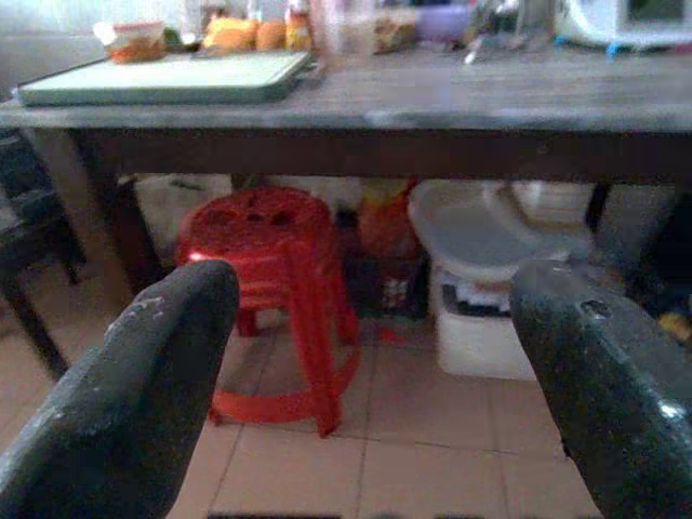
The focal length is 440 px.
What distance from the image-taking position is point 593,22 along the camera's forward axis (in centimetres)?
75.5

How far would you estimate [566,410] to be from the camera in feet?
0.256

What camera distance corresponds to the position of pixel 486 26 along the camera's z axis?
35.69 inches

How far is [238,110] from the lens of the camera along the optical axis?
524 mm

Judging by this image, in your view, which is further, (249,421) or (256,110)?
(249,421)

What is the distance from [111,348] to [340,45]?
794mm

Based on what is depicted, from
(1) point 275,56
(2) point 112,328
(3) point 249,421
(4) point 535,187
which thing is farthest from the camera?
(4) point 535,187

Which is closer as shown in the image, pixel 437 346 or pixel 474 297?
pixel 474 297

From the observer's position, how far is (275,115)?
504 millimetres

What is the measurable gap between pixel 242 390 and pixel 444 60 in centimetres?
79.3

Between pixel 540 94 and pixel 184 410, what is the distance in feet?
1.905

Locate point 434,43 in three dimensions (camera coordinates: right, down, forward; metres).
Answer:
(0.164, -0.413, 0.852)

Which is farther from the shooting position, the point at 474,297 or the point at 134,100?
the point at 474,297

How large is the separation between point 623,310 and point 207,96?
0.565 meters

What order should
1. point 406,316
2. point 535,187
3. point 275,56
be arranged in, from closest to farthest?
point 275,56 < point 535,187 < point 406,316

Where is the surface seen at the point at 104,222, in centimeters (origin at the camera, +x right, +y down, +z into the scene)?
(-36.1, -5.3, 65.2)

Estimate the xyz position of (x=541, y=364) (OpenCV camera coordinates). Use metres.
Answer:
(0.038, 0.021, 0.088)

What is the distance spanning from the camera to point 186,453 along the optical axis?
0.075 metres

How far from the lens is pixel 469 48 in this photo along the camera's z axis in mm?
809

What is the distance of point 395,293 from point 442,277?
241mm

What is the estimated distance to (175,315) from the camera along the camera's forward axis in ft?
0.235

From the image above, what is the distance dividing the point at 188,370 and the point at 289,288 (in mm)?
658

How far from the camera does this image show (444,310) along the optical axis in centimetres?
93.0
